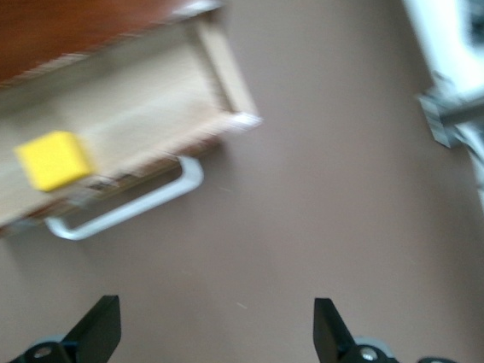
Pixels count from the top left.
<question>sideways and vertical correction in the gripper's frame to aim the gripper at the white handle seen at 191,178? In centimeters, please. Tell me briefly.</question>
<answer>You'd move 4.7 centimetres to the left and 4.2 centimetres up.</answer>
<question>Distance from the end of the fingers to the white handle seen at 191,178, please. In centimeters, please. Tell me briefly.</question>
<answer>roughly 24.4 centimetres</answer>
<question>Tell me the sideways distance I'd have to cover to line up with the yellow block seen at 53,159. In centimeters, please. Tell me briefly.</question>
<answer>Around 18.9 centimetres to the left.</answer>
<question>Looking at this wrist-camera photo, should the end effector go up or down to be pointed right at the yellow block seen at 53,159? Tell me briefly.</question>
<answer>Needs to go up.</answer>
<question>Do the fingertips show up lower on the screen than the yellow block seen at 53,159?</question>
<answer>Yes.</answer>
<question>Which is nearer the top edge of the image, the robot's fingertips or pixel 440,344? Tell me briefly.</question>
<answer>The robot's fingertips are nearer the top of the image than pixel 440,344.</answer>
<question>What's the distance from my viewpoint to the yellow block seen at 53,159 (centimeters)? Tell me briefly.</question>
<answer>35.1 centimetres.</answer>
